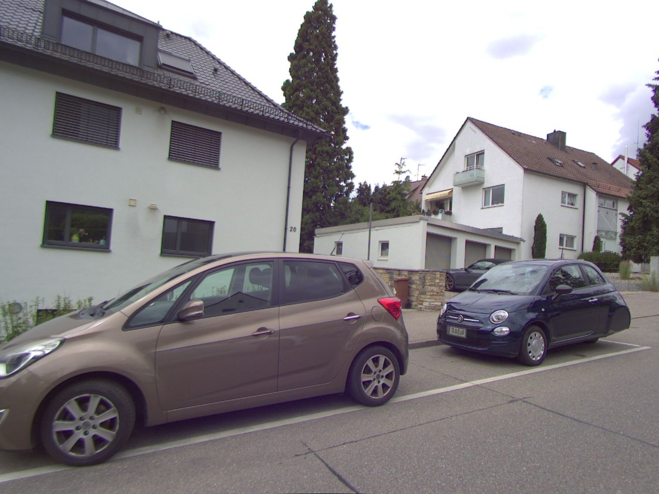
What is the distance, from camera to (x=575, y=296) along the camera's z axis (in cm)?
643

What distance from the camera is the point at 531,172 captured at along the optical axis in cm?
2600

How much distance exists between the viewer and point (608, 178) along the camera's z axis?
30312 mm

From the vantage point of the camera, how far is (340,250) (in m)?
19.5

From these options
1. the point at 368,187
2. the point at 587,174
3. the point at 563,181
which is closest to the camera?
the point at 563,181

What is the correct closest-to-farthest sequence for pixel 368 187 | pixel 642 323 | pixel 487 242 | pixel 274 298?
pixel 274 298
pixel 642 323
pixel 487 242
pixel 368 187

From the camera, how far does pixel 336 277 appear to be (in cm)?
432

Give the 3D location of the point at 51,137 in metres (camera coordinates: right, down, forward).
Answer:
(-7.23, -2.73, 10.53)

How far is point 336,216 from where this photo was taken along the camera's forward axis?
3567cm

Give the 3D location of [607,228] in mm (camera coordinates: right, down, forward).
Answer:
(19184, -1250, 28078)

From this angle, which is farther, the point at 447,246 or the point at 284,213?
the point at 447,246

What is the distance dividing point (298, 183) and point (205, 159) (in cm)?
332

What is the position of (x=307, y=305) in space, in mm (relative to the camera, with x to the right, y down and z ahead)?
(-212, 549, 3968)

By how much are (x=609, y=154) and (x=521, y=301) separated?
1812 inches

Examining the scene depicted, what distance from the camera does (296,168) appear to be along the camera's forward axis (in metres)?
14.5

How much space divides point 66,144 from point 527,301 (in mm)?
11428

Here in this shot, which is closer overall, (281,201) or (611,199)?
(281,201)

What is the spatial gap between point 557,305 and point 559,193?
2478 cm

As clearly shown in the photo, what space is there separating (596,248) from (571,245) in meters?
1.48

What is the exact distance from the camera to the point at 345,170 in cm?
3742

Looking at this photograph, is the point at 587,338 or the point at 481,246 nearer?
the point at 587,338

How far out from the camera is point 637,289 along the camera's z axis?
16.8m

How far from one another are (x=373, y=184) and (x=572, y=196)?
21133 millimetres
